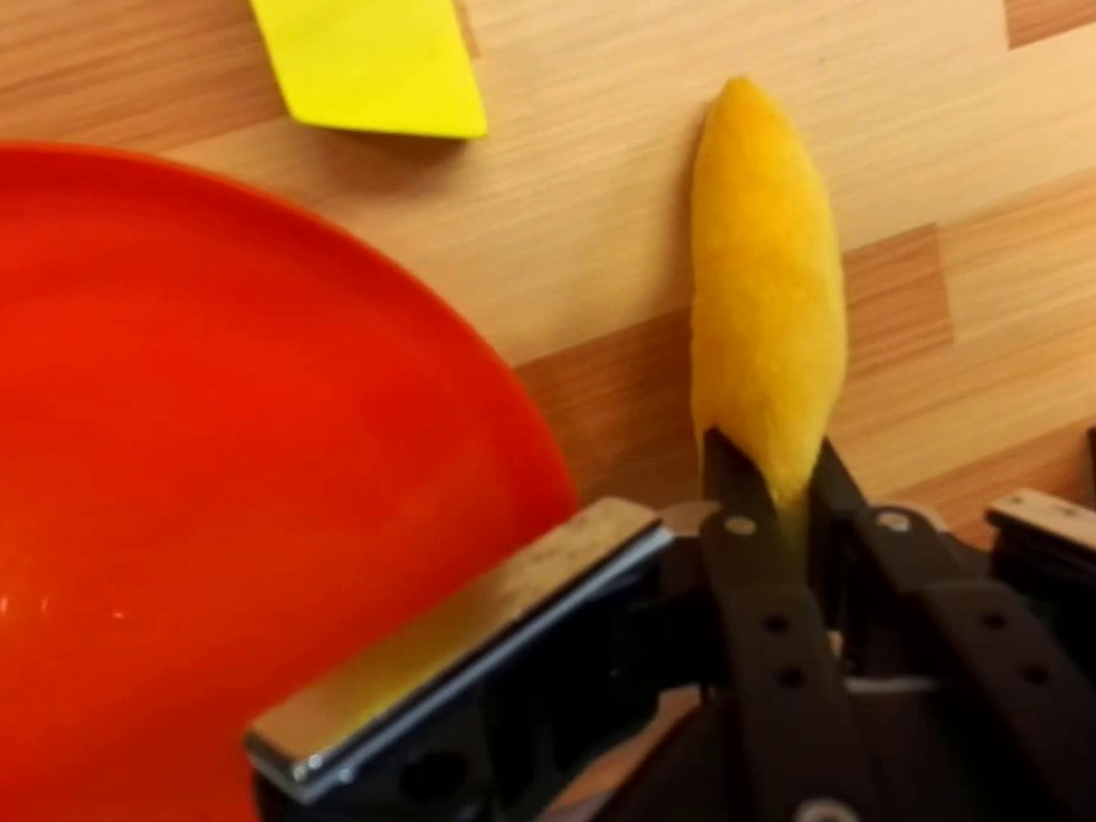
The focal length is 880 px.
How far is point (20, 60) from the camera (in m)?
0.151
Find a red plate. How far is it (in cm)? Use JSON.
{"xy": [212, 453], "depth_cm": 17.1}
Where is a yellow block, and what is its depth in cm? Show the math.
Location: (355, 17)
Endpoints: (268, 50), (466, 50)
Apparent size = 466 - 268 = 198 px
Actual size ~ 2.7 cm
Distance = focal length * actual size / apparent size = 880 * 2.7 / 198 = 12.0 cm
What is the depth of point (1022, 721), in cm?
7.8
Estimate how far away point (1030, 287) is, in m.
0.199
